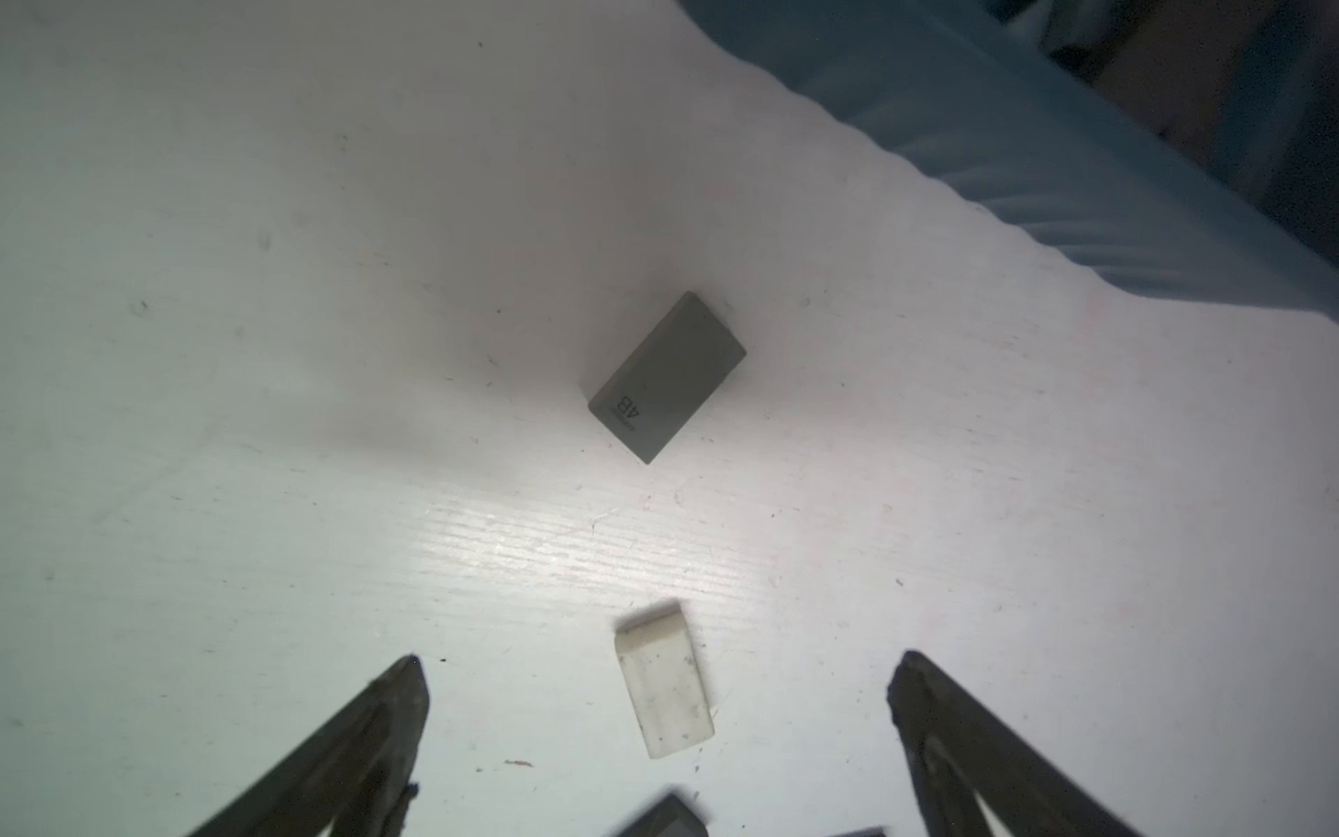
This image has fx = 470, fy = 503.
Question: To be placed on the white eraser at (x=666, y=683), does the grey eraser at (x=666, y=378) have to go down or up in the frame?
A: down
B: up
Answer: A

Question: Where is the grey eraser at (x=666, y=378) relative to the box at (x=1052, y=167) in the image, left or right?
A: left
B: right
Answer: A

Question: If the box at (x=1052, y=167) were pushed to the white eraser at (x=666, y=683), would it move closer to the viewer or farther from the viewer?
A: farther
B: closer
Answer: A

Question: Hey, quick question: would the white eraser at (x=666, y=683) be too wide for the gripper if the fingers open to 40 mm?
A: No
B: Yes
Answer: A

